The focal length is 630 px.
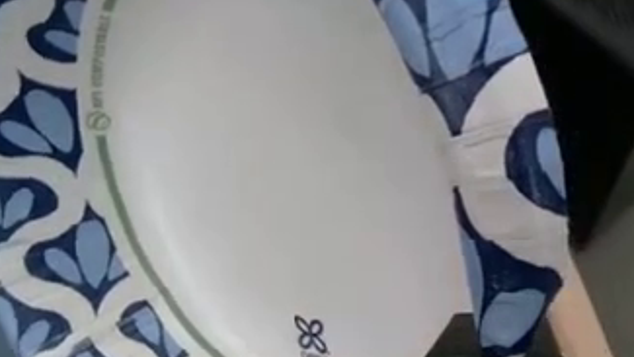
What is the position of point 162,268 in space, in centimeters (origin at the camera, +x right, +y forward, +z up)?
(-4.4, 19.3, -2.7)

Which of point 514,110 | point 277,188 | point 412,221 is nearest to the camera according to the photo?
point 514,110

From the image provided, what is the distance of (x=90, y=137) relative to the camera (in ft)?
0.639

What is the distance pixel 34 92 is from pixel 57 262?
47mm

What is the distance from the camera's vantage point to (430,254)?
137mm

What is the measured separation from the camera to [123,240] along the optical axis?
0.195 metres

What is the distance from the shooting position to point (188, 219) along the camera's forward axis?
0.191 meters

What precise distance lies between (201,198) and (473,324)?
0.359 feet

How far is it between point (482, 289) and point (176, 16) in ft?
0.391

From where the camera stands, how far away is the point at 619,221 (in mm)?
1109

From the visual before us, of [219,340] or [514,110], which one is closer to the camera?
[514,110]

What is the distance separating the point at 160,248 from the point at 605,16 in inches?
24.71

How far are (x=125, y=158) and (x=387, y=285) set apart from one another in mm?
90

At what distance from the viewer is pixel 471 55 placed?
0.285ft

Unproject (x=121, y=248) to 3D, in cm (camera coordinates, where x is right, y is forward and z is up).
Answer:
(-5.5, 19.5, -2.1)

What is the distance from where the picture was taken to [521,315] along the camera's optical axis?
85mm

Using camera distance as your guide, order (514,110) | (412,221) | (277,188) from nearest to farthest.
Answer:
(514,110), (412,221), (277,188)

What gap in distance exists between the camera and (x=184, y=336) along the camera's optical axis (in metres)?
0.187

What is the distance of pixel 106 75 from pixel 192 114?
0.087 ft

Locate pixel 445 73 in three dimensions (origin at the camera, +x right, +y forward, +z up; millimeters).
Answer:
(18, 88, 15)

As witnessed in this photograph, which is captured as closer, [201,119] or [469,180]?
[469,180]

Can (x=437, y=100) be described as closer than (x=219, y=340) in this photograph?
Yes

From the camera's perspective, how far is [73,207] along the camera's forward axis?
19.4 cm
